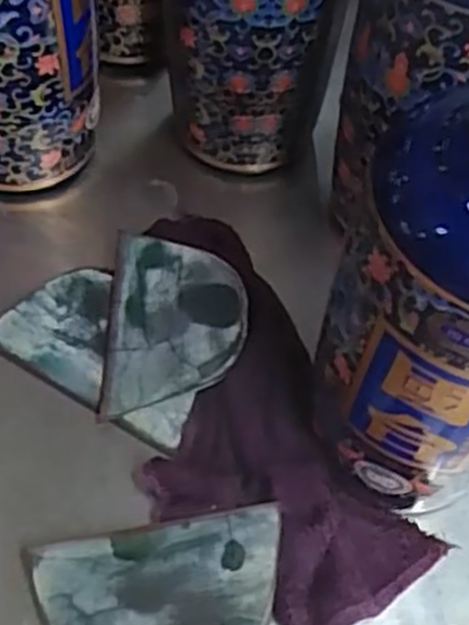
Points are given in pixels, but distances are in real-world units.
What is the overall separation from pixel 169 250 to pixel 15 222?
97 millimetres

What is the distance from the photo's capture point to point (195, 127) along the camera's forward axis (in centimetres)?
39.5

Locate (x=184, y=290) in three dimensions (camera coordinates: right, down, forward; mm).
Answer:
(-22, -10, 354)

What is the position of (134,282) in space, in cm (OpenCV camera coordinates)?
(-4.4, -1.4, 36.1)

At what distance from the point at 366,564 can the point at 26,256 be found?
0.206 meters

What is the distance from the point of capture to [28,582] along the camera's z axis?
308mm

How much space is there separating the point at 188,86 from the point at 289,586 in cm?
21.8

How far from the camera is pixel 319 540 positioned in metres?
0.306

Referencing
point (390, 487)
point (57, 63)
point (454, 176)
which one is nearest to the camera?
point (454, 176)

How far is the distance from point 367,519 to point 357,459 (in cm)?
3.9

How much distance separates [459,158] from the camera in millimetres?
216

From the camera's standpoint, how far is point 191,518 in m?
0.311

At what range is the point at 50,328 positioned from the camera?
360 mm

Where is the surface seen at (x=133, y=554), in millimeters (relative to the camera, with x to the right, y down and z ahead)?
(-36, 86, 305)

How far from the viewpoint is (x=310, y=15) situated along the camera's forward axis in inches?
13.07

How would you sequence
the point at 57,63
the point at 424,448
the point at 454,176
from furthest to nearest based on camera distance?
the point at 57,63 → the point at 424,448 → the point at 454,176

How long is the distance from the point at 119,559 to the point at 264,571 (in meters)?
0.052

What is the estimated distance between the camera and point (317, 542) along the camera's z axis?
30.6cm

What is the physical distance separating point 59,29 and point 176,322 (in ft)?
0.425

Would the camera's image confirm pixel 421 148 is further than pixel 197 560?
No

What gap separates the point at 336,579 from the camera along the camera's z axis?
300 millimetres

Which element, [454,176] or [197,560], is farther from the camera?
[197,560]

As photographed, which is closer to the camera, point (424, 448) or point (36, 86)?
point (424, 448)
